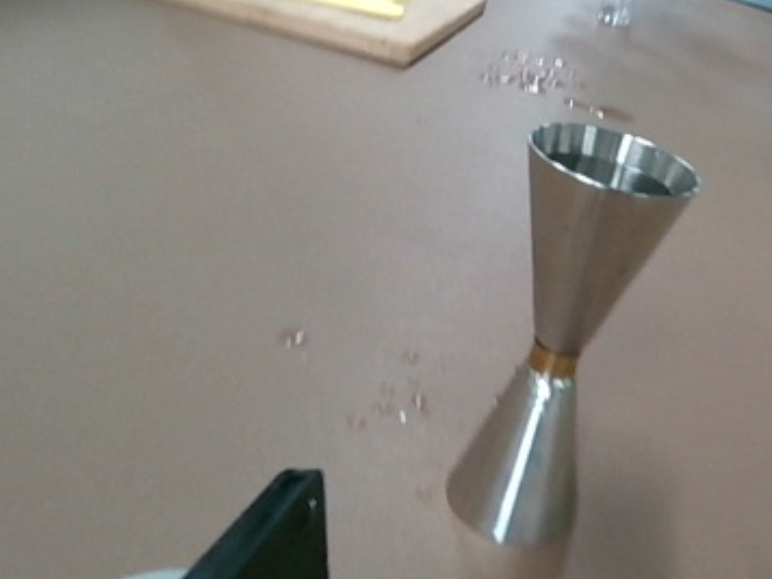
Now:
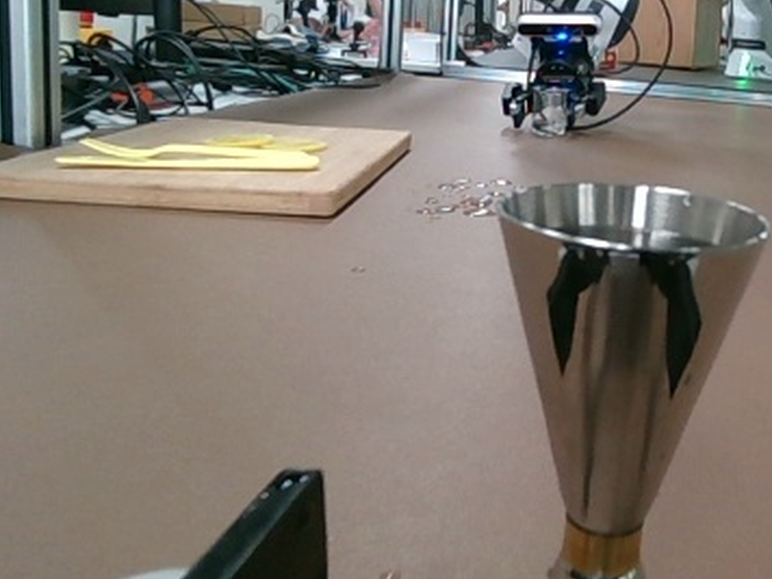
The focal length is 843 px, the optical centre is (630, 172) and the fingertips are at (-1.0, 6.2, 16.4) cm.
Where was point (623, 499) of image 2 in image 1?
[570, 327]
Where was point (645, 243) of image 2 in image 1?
[620, 176]
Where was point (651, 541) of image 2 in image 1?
[588, 367]
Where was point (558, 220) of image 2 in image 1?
[567, 146]
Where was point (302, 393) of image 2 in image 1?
[366, 214]
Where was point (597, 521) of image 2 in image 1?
[551, 336]
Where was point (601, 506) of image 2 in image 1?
[556, 327]
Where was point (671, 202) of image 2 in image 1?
[645, 151]
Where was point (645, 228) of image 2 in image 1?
[624, 164]
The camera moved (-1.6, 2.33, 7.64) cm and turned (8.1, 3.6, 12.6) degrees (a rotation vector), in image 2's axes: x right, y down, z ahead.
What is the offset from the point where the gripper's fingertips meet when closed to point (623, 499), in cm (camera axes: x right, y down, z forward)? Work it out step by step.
Match in image 1: (570, 327)
Lens distortion: small
Corrected for the turn = (570, 327) rotated by (-8.1, -3.6, -12.6) degrees = (564, 471)
Disparity in x = 564 - 623 = -59 px
Pixels from centre = 564 - 630 = -66 px
Depth = (focal length * move right - pixels from centre * move ahead) / disparity = (843 * (-1.6) - (-66) * 7.64) / (-59) = (-1348.8 - (-504.24)) / (-59) = -844.56 / (-59) = 14.3 cm
Right of the camera = (x - centre x) * depth / focal length = (623 - 630) * 14.3 / 843 = -0.1 cm
Down from the camera = (y - centre y) * depth / focal length = (499 - 172) * 14.3 / 843 = 5.5 cm
From the fingertips = (right, down, depth) - fingertips = (-0.1, 5.5, 14.3) - (-1.0, 6.2, 16.4) = (0.9, -0.7, -2.1) cm
Between the fingers? yes
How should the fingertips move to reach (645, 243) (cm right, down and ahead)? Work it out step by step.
Match in image 1: (620, 176)
Lens distortion: small
Corrected for the turn = (620, 176) rotated by (-8.1, -3.6, -12.6) degrees = (581, 303)
Disparity in x = 581 - 645 = -64 px
Pixels from centre = 581 - 630 = -49 px
Depth = (focal length * move right - pixels from centre * move ahead) / disparity = (843 * (-1.6) - (-49) * 7.64) / (-64) = (-1348.8 - (-374.36)) / (-64) = -974.44 / (-64) = 15.2 cm
Right of the camera = (x - centre x) * depth / focal length = (645 - 630) * 15.2 / 843 = 0.3 cm
Down from the camera = (y - centre y) * depth / focal length = (243 - 172) * 15.2 / 843 = 1.3 cm
From the fingertips = (right, down, depth) - fingertips = (0.3, 1.3, 15.2) - (-1.0, 6.2, 16.4) = (1.3, -4.9, -1.2) cm
Between the fingers? no
